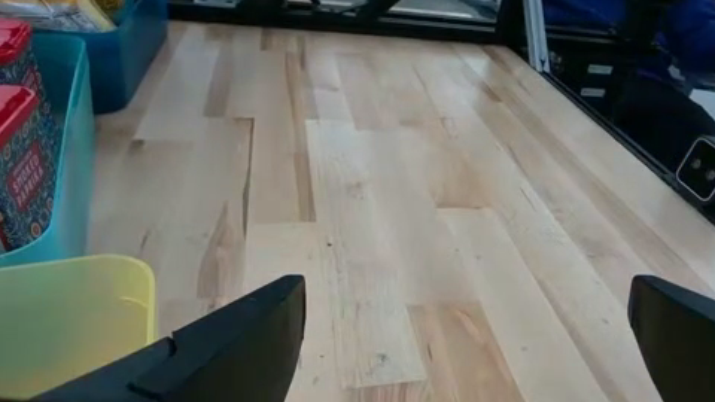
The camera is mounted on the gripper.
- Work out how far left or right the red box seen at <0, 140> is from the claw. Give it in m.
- 0.199 metres to the left
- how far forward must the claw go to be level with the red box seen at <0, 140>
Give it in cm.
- 11.2 centimetres
